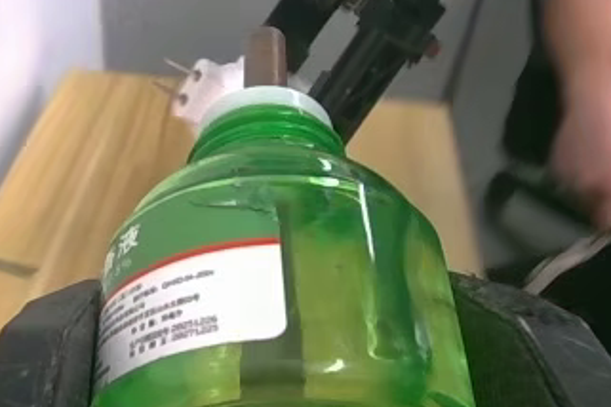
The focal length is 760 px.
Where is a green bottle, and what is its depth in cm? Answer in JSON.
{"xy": [282, 366], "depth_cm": 6.8}
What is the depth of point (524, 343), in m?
0.073
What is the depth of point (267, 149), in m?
0.090
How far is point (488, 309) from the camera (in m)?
0.080
